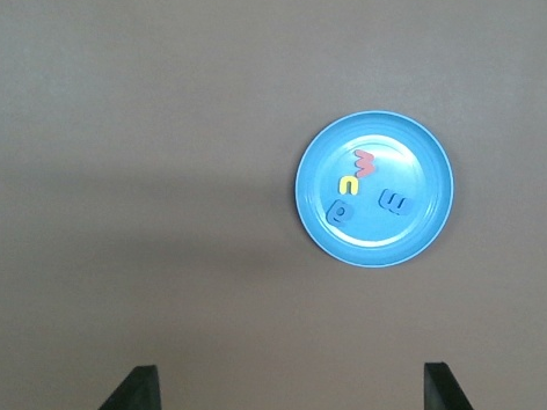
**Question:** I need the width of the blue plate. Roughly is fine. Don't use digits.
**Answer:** Eight inches.

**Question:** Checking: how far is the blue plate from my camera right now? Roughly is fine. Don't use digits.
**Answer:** Twenty-three inches.

